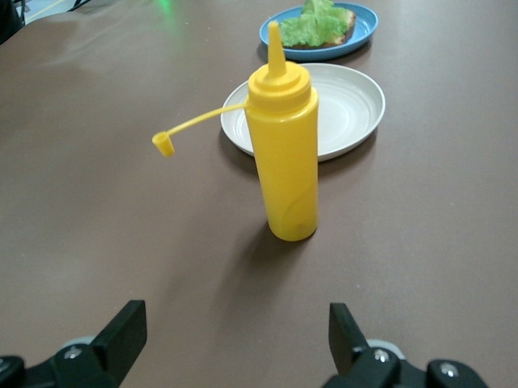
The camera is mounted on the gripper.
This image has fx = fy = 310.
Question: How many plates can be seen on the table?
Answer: Two plates

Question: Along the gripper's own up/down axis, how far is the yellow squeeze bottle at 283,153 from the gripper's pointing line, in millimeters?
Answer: 82 up

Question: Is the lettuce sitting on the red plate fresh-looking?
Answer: The plate holding the lettuce is blue, not red, and the lettuce looks fresh and green.

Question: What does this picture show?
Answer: A yellow squeeze bottle with its cap hanging open stands on a brownish-grey table in front of an empty white plate and a blue plate of bread and lettuce, with black gripper fingers at the bottom edge.

